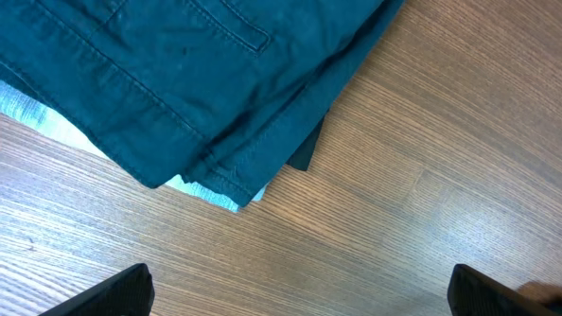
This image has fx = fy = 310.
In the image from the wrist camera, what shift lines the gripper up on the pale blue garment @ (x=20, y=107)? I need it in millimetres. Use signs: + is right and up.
[-185, 22]
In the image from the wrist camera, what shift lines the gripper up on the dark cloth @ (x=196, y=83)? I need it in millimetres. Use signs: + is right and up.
[-56, 43]
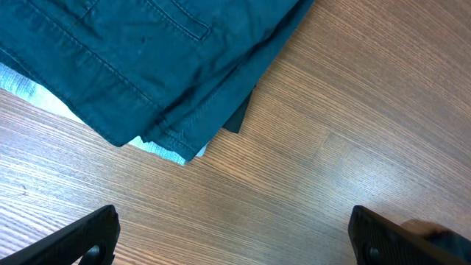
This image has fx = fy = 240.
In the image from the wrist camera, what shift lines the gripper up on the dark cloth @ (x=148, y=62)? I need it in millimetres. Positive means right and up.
[-59, 44]
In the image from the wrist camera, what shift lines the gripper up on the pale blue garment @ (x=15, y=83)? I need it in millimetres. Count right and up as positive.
[-184, 22]
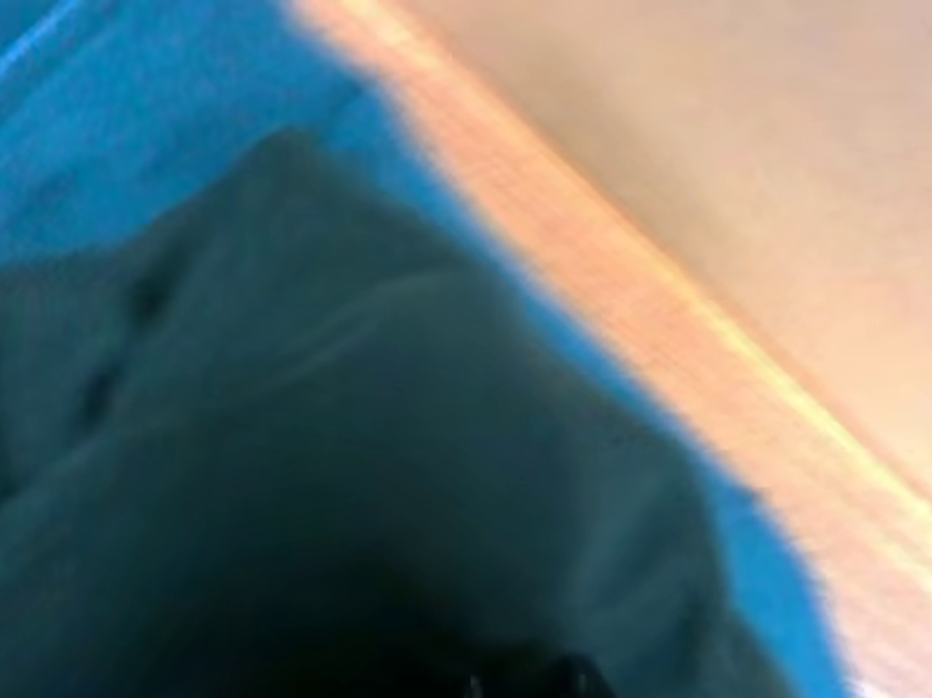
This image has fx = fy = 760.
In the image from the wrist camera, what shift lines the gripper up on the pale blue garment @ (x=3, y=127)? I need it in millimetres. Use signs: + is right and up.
[-109, 59]
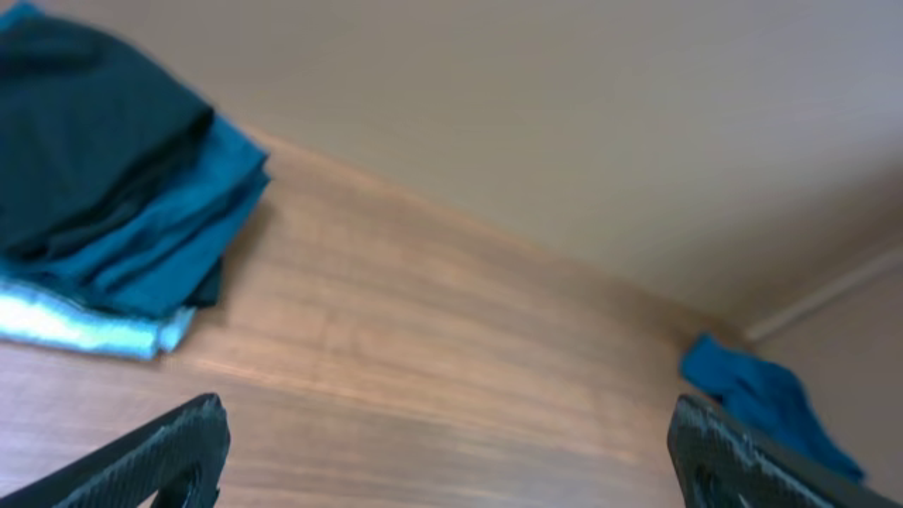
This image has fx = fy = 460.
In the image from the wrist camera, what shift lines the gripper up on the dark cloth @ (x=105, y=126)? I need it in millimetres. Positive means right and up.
[-272, 7]
